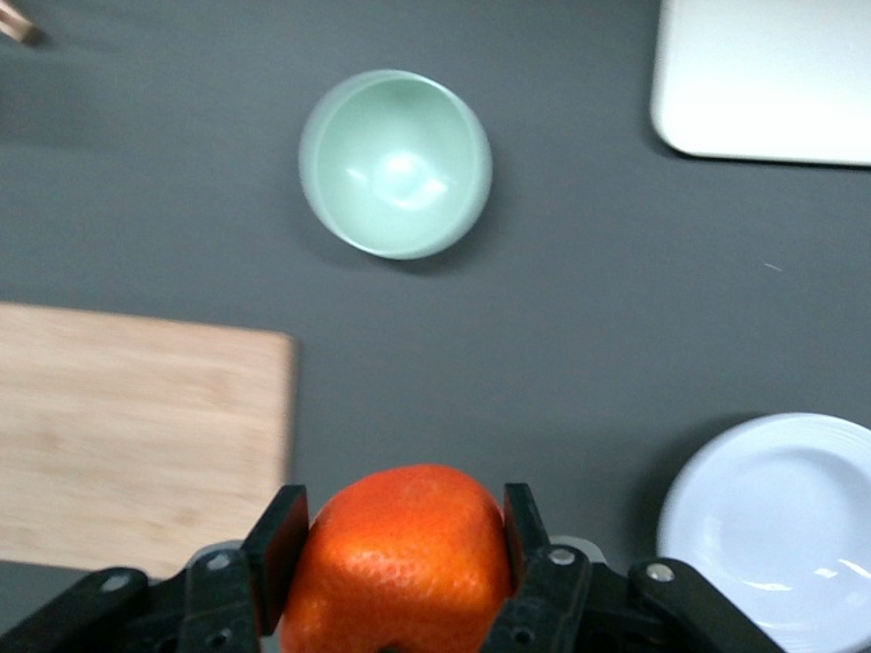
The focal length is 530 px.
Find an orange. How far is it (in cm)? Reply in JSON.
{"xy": [403, 572], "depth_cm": 12.6}
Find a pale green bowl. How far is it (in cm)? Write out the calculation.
Location: (395, 150)
Opposite edges: (300, 164), (490, 164)
Size in pixels = 490 - 300 = 190 px
Real size: about 14.5 cm
Distance = focal length * real size / size in pixels = 530 * 14.5 / 190 = 40.4 cm
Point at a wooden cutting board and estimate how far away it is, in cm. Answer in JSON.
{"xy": [146, 427], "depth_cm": 46.7}
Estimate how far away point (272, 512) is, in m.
0.14
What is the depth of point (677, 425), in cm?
46.4
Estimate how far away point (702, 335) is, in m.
0.45
